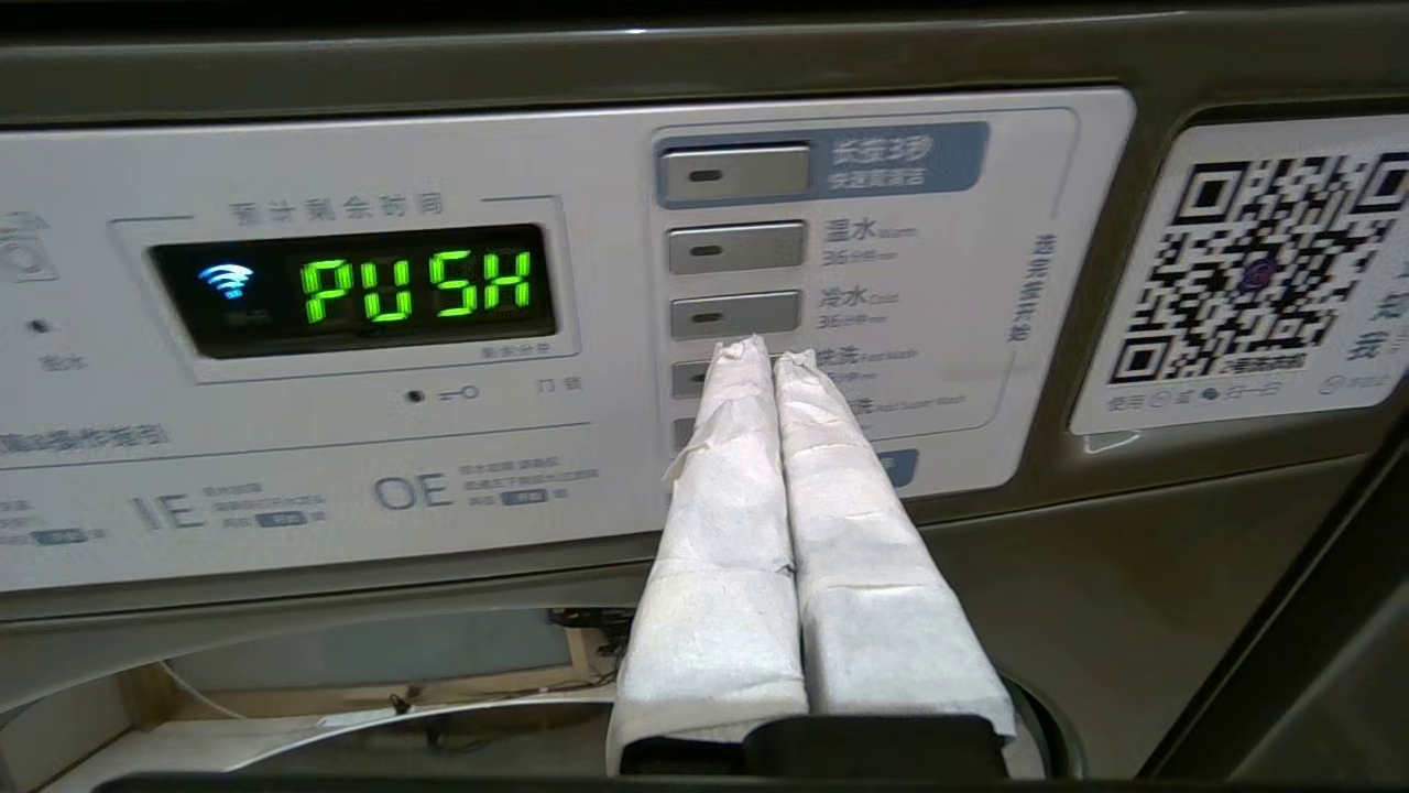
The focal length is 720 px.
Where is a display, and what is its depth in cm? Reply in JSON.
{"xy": [447, 284], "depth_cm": 13.7}
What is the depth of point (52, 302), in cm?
12.6
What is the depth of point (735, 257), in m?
0.14
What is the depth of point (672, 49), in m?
0.12
